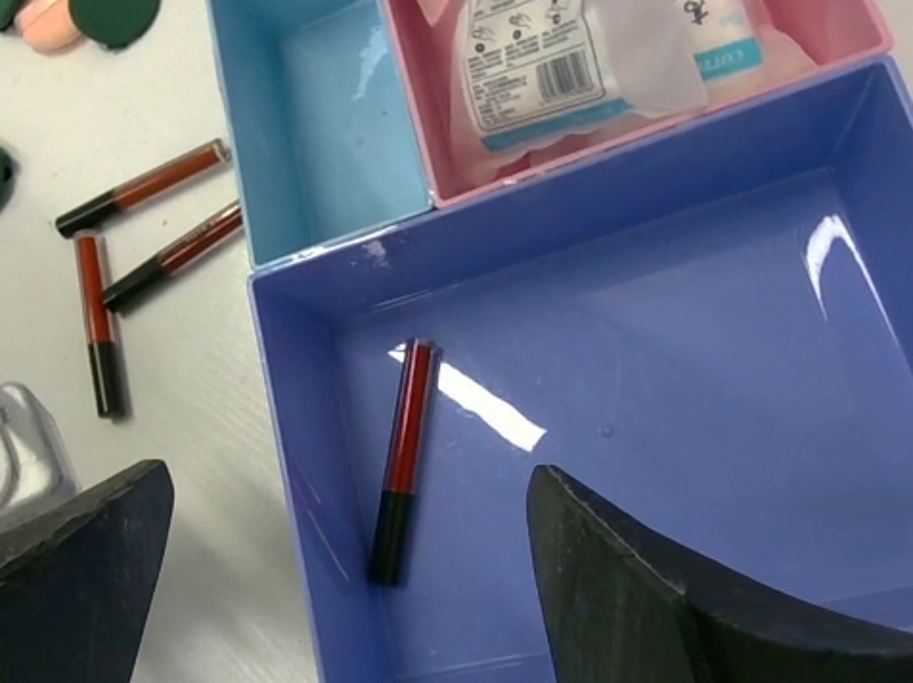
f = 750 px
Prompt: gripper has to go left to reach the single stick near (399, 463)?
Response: No.

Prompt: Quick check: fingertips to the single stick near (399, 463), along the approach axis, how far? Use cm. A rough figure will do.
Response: ~10 centimeters.

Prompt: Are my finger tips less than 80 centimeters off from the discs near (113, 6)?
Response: Yes.

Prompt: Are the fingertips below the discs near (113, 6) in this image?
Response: Yes.

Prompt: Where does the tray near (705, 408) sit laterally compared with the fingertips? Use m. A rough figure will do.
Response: Right by 0.13 meters.

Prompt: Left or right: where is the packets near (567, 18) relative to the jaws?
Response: Right.

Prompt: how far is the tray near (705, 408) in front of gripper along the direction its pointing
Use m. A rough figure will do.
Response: ~0.10 meters.

